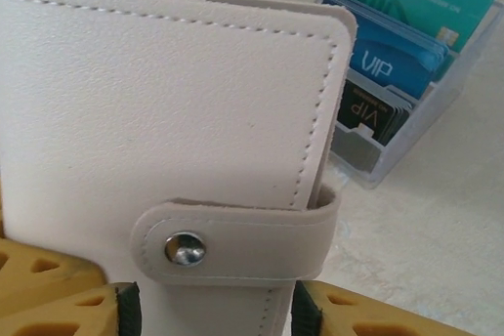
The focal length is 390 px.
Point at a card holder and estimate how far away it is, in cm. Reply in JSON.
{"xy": [164, 118], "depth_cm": 7.7}
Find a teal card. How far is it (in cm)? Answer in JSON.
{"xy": [444, 2], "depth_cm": 22.4}
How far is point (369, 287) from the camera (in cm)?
25.3
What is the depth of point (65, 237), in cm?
9.5
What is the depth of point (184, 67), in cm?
7.2
